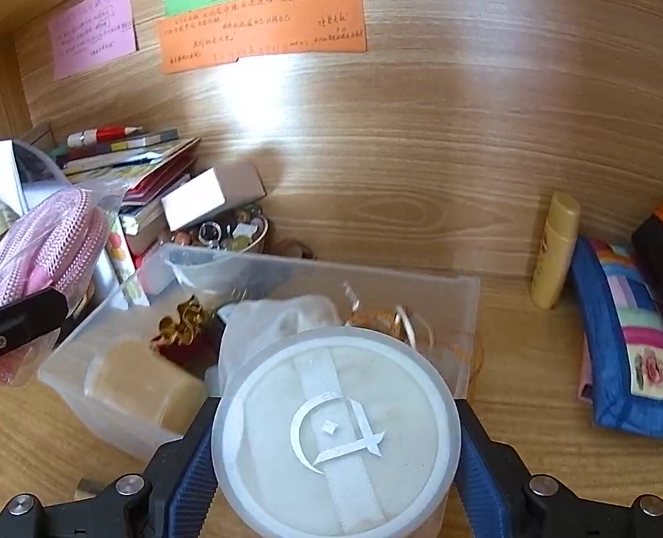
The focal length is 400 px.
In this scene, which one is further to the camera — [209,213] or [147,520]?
[209,213]

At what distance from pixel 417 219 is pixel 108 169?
30.1 centimetres

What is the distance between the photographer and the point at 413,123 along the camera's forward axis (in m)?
0.323

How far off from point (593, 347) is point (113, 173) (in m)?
0.418

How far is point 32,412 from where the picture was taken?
0.861 feet

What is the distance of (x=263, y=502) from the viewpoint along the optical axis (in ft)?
0.261

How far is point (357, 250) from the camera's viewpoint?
1.324ft

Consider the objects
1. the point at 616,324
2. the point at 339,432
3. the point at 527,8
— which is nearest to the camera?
the point at 339,432

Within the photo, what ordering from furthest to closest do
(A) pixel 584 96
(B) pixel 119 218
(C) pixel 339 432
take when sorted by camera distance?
(B) pixel 119 218
(A) pixel 584 96
(C) pixel 339 432

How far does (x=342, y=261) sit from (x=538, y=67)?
27.0 cm

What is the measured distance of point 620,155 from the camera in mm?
271

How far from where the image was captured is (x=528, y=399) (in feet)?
0.818

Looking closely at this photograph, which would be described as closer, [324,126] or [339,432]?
[339,432]

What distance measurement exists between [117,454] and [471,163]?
14.54 inches

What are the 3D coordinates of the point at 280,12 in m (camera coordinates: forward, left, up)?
(0.292, 0.044, 0.225)

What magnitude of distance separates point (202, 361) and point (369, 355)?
20.9cm

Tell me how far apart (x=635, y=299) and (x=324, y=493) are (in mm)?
266

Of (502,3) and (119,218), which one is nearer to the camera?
(502,3)

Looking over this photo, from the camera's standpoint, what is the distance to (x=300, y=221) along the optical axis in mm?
405

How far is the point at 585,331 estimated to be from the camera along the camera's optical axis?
0.247 meters

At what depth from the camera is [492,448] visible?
0.080m

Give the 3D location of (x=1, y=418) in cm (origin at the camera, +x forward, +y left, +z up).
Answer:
(25.4, 30.9, -12.9)

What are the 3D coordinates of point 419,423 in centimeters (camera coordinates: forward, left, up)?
(9.1, -2.2, -3.8)
